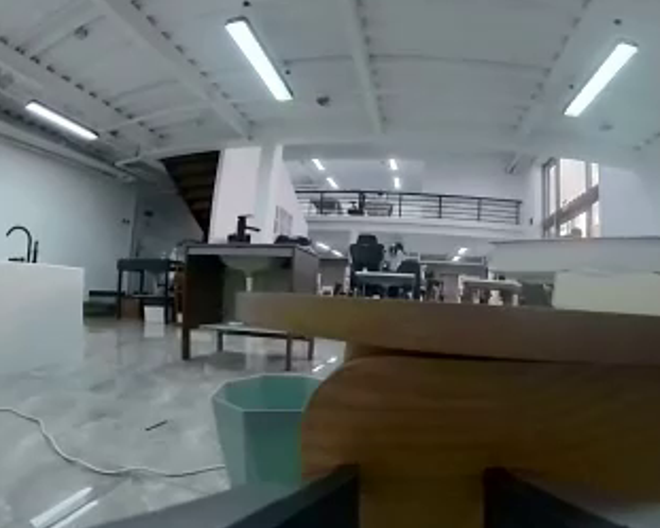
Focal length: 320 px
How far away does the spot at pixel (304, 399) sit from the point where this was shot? 635 mm
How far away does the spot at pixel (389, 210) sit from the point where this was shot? 6170 mm
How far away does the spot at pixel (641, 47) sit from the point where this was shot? 1814 mm
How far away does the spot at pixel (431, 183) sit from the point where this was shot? 5714 mm
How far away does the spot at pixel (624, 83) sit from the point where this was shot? 2313 mm
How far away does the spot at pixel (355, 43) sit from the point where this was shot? 2745 mm
